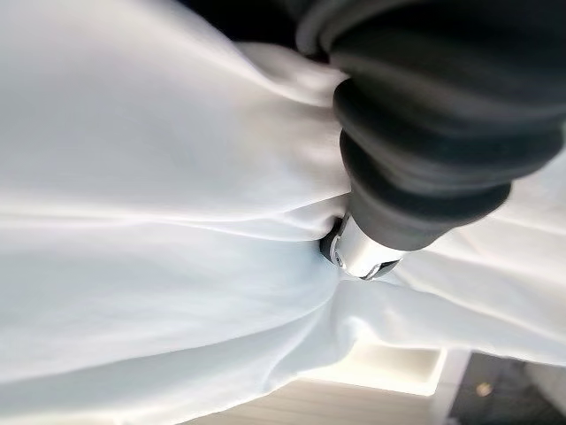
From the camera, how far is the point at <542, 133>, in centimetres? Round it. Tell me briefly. The estimated depth of the point at <542, 133> from the camera is 6 cm.
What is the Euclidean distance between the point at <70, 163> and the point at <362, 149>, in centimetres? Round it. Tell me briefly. The straight-line distance between the point at <70, 163> and the point at <362, 149> is 10 cm.
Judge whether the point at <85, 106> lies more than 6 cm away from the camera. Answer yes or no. yes
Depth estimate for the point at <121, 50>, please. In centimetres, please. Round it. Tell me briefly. The distance from the camera to the point at <121, 50> is 8 cm.
